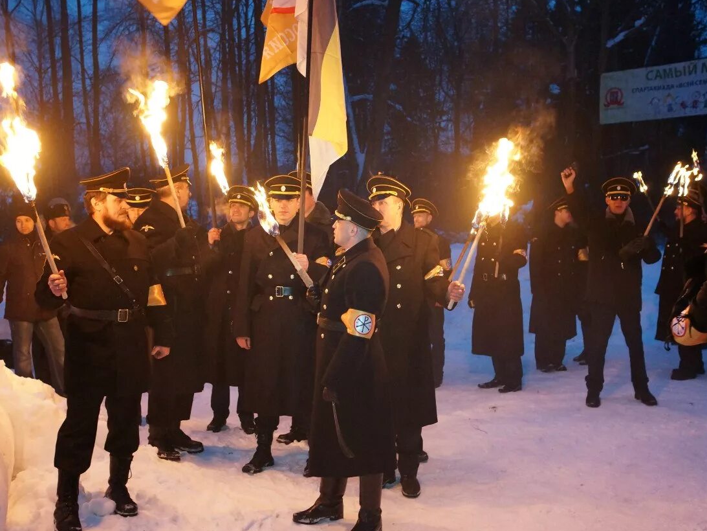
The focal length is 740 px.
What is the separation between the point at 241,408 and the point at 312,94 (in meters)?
3.10

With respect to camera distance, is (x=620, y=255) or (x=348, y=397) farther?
(x=620, y=255)

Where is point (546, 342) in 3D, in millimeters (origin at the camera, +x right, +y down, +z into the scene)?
(2767, 1098, 10716)

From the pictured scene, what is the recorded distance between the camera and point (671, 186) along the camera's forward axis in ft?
26.8

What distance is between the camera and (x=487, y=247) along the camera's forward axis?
32.4 feet

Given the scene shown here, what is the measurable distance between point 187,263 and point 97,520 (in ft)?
8.29

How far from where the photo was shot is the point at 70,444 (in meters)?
4.67

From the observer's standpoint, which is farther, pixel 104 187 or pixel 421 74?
pixel 421 74

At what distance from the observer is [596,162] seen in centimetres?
2023

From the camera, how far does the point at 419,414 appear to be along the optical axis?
5841 millimetres

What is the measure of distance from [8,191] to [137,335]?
3311cm

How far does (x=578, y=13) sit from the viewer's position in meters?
21.5

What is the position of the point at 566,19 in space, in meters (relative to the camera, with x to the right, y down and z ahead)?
(6.08, -7.04, 21.47)

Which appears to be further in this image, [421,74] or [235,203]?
[421,74]

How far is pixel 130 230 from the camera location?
5221 millimetres

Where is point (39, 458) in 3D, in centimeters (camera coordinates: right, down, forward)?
(-244, 150, 571)

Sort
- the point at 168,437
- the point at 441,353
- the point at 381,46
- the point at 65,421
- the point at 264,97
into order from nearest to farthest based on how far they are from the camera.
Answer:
the point at 65,421
the point at 168,437
the point at 441,353
the point at 381,46
the point at 264,97

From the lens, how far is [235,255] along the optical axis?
7721 millimetres

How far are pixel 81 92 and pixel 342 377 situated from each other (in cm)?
4255

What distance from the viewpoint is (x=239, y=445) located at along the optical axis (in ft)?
23.6

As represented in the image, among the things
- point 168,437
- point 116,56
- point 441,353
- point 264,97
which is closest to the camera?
point 168,437

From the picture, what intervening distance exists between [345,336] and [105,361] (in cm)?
161

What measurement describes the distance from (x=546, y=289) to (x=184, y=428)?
5669mm
